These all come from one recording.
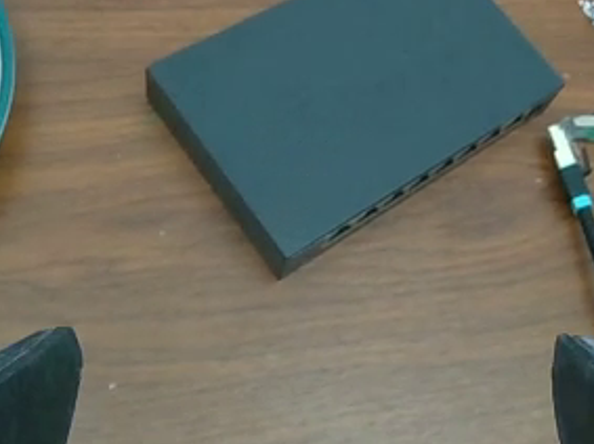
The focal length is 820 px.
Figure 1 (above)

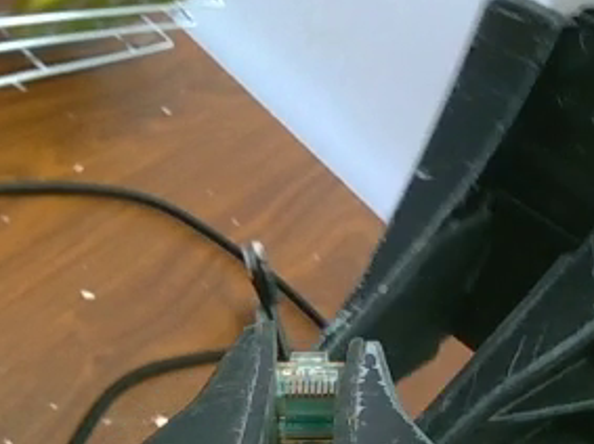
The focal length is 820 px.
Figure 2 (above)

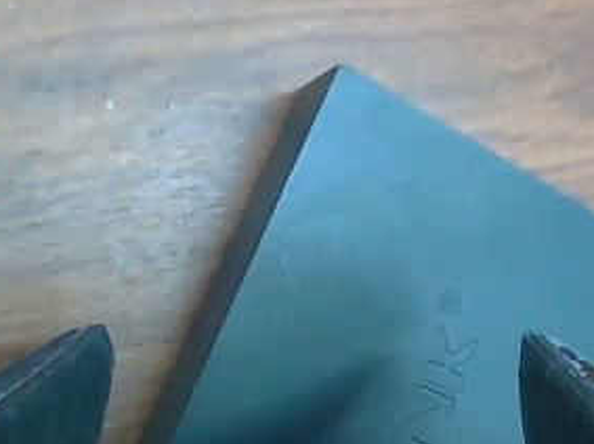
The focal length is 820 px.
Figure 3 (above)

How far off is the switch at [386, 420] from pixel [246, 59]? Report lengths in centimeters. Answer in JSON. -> {"estimate_cm": 8.8}
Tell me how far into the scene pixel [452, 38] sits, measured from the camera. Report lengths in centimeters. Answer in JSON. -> {"estimate_cm": 21.1}
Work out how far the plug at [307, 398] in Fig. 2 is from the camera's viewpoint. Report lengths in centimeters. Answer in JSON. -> {"estimate_cm": 12.9}
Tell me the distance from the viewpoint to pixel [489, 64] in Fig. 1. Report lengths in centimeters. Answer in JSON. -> {"estimate_cm": 36.2}
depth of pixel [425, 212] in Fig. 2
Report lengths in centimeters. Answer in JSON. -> {"estimate_cm": 19.5}
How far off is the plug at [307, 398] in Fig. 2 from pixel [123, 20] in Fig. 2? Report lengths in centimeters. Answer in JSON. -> {"estimate_cm": 51.9}
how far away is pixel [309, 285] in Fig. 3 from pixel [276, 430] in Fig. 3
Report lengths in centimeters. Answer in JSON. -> {"estimate_cm": 2.9}
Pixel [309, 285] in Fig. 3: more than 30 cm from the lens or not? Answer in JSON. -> {"estimate": false}
